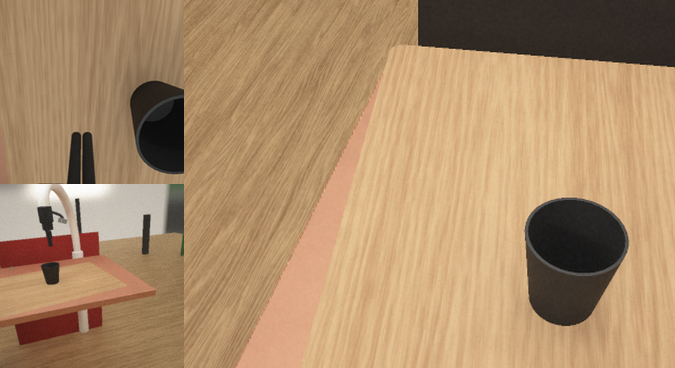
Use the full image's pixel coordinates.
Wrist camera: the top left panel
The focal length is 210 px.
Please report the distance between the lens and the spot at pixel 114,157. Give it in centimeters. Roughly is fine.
Roughly 33 cm.
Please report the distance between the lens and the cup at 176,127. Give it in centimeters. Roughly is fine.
Roughly 27 cm.
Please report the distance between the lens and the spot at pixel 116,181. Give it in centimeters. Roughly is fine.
Roughly 34 cm.
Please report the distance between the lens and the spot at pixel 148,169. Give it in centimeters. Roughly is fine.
Roughly 34 cm.
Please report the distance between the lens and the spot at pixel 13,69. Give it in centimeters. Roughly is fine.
Roughly 27 cm.
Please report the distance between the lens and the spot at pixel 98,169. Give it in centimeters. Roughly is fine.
Roughly 33 cm.
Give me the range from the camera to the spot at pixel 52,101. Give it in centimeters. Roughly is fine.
Roughly 29 cm.
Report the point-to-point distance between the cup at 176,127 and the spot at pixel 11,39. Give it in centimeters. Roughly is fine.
Roughly 24 cm.
